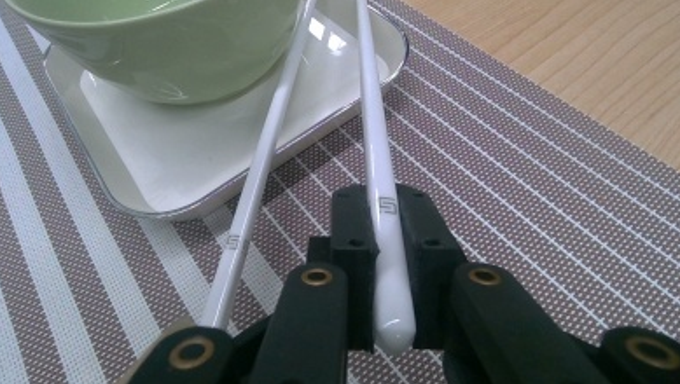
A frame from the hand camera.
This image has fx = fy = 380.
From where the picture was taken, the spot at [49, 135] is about 19 cm away.
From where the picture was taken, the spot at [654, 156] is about 16 cm away.
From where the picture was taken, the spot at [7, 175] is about 18 cm away.
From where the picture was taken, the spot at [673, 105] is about 17 cm away.
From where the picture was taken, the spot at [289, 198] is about 16 cm away.
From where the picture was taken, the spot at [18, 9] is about 13 cm away.
